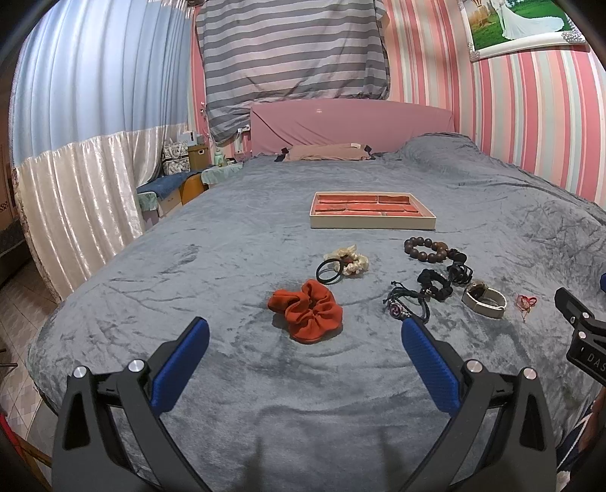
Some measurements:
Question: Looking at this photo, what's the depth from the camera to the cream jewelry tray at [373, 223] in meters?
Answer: About 0.558 meters.

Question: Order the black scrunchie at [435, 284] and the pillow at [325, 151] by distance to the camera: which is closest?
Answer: The black scrunchie.

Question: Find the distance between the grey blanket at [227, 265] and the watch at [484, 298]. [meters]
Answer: About 0.487 meters.

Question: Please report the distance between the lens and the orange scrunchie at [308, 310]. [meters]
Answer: About 0.283 meters.

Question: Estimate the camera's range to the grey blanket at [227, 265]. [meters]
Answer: About 0.446 meters.

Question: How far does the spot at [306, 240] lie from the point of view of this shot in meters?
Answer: About 0.528 meters.

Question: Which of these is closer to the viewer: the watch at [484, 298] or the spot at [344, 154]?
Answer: The watch at [484, 298].

